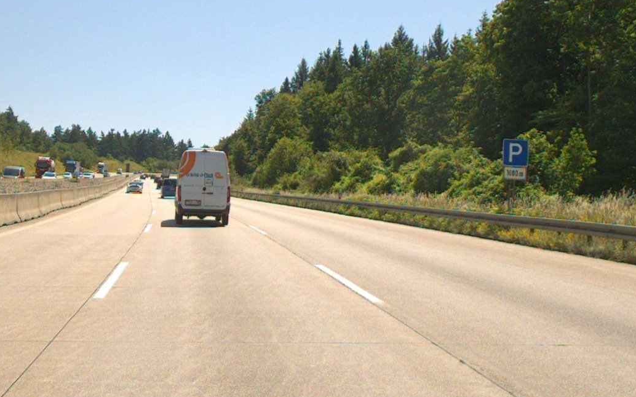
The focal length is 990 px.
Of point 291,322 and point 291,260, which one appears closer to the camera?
point 291,322

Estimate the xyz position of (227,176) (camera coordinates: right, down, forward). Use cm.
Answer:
(-316, -74, 3446)

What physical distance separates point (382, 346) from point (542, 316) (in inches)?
128

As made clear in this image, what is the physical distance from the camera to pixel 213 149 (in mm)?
38108

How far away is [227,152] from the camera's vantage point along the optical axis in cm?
3453

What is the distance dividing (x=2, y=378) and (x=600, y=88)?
61.1 metres

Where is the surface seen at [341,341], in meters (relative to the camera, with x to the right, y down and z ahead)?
(0.22, 1.34, 9.88)

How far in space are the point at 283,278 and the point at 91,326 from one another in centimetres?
603

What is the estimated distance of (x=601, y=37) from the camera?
218 ft

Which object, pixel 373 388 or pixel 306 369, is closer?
pixel 373 388

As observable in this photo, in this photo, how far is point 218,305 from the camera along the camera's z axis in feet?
41.4

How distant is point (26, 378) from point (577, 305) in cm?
815

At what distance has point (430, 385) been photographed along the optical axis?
25.8 feet

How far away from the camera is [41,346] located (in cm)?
911

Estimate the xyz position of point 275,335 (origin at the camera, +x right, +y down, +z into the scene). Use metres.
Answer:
(-0.44, 1.35, 10.27)

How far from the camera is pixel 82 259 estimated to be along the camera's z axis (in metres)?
19.6

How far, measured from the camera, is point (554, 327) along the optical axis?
11.3 metres

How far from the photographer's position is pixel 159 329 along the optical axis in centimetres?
1039

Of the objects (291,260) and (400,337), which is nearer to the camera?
(400,337)

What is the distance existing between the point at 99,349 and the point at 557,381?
402 cm

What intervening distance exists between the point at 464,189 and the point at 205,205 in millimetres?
17534

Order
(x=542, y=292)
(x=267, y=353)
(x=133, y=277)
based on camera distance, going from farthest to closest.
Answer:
(x=133, y=277)
(x=542, y=292)
(x=267, y=353)

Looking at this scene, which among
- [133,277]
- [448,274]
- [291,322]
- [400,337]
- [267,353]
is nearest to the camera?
[267,353]
